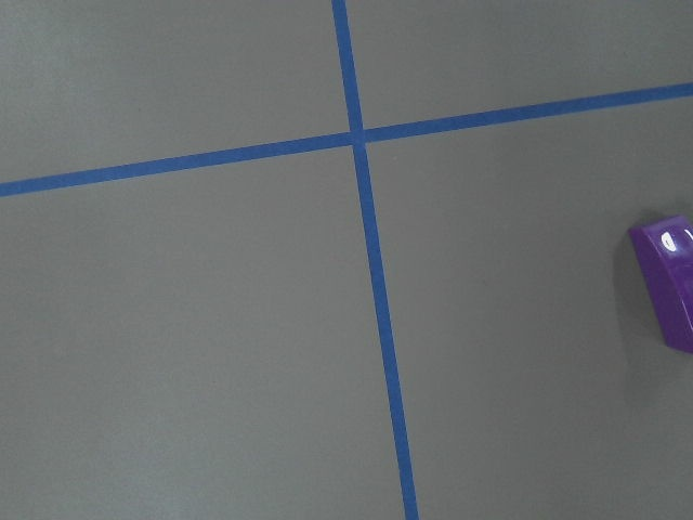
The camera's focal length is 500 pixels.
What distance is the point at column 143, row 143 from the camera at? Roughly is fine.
0.38 m
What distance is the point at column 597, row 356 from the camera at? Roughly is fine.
0.38 m
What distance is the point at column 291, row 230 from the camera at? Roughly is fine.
0.38 m
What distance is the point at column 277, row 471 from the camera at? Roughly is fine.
0.38 m
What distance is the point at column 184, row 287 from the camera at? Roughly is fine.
0.38 m
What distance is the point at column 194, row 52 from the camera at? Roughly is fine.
0.38 m
